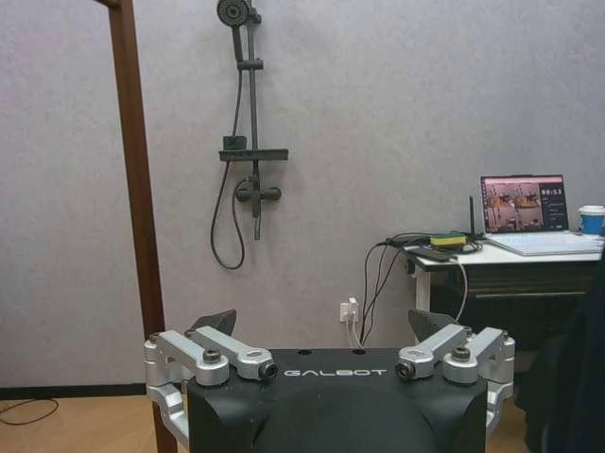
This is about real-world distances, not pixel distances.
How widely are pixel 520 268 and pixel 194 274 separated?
129.3 centimetres

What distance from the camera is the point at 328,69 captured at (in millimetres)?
1556

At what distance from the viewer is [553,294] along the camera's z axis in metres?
1.18

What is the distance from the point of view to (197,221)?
1.65 m

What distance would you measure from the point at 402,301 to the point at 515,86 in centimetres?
105.1

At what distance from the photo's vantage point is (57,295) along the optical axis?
5.584 feet

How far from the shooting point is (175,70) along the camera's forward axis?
61.19 inches

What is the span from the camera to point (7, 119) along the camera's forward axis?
1.59m

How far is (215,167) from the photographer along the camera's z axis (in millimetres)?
1615

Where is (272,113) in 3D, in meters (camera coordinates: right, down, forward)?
(-0.137, -0.501, 1.583)

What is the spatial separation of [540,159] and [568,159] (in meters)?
0.13

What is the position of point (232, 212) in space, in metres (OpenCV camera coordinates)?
(-0.321, -0.080, 1.643)

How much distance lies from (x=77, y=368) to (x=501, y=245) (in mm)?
1944

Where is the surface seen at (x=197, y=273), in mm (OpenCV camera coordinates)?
(-489, 192, 1685)

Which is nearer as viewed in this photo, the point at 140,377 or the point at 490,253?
the point at 490,253

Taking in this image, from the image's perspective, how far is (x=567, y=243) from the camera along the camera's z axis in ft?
4.21

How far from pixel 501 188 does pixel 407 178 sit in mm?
371

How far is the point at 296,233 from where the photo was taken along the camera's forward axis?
1661mm

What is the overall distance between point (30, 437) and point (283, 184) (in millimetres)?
1480

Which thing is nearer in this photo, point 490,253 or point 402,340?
point 490,253
